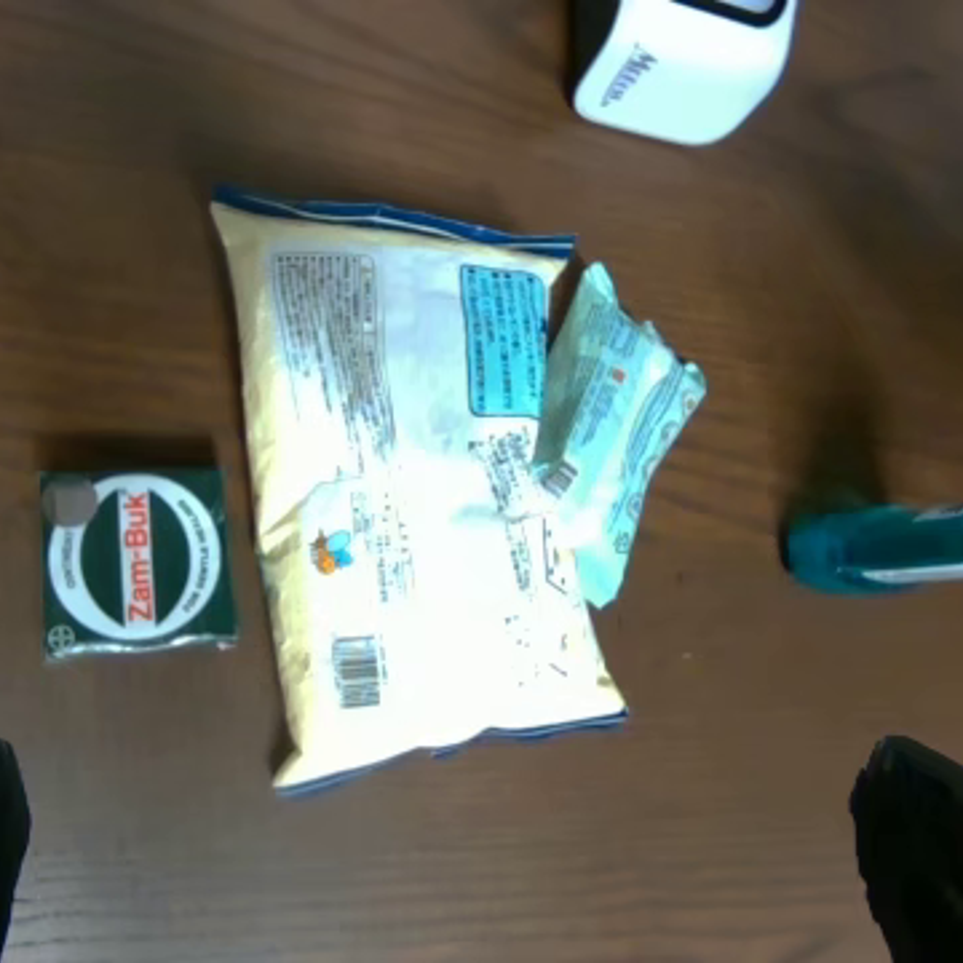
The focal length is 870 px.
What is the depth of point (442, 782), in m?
0.342
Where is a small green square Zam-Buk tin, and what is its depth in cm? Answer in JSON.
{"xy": [137, 522], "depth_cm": 29.4}
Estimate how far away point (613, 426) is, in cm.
35.8
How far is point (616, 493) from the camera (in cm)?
35.8
